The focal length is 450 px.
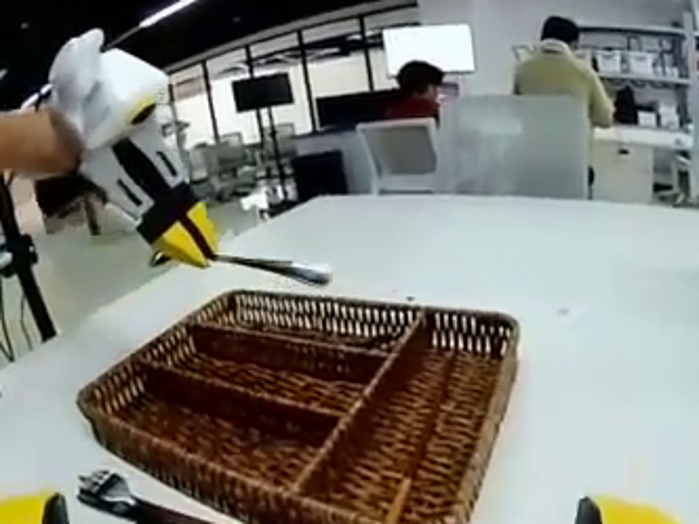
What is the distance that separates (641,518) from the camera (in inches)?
2.82

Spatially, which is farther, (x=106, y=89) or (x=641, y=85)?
(x=641, y=85)

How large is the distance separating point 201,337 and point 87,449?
18.4 centimetres

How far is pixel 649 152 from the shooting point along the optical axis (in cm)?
240.9

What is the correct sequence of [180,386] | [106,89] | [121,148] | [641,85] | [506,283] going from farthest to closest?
[641,85]
[506,283]
[180,386]
[121,148]
[106,89]

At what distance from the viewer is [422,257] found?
728 millimetres

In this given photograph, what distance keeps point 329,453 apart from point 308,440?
0.197 feet

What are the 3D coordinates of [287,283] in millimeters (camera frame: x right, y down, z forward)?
(-98, 33, 702)

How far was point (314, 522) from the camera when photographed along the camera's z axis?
230mm

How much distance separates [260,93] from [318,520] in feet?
15.206

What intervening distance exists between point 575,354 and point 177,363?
0.447 meters

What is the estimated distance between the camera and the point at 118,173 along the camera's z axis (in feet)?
0.988

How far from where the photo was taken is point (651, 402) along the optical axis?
1.116ft

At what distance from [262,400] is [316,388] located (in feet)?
0.253

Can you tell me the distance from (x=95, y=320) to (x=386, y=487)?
1.913 ft

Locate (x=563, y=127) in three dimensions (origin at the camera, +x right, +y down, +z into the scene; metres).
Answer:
(0.610, -0.393, 1.125)

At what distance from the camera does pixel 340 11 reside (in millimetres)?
5353

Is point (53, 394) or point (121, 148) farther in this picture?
point (53, 394)

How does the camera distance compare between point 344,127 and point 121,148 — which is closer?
point 121,148

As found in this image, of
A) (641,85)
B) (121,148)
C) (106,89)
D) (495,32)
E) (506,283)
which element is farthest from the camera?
(495,32)

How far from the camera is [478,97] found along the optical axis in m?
1.256

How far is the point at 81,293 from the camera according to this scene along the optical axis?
3381mm

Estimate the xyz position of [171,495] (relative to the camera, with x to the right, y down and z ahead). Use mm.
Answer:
(-140, 184, 296)
